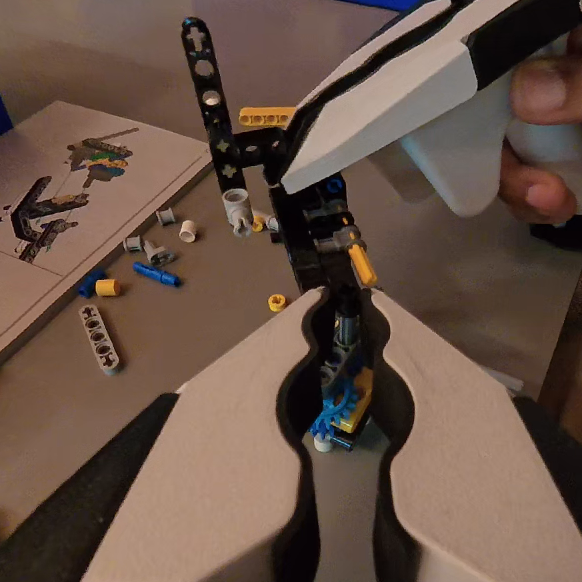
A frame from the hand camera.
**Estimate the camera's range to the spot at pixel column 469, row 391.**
Roughly 92 mm.

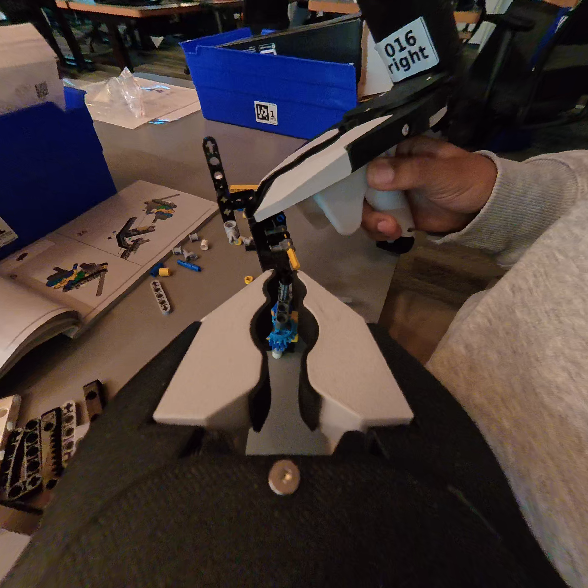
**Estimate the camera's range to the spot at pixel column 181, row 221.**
Roughly 283 mm.

